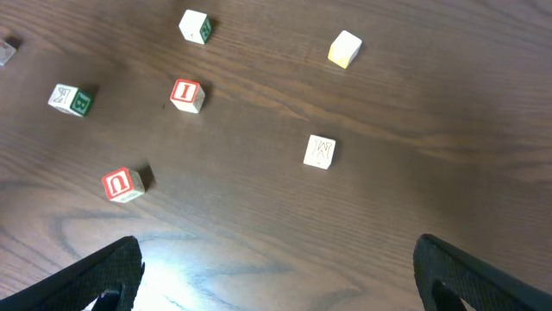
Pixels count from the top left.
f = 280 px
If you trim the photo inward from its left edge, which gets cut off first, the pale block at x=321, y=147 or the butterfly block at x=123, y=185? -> the butterfly block
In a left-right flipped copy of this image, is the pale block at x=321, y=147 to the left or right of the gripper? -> left
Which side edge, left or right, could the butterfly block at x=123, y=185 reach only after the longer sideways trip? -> right
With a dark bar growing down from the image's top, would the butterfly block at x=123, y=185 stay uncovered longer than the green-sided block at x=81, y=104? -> yes
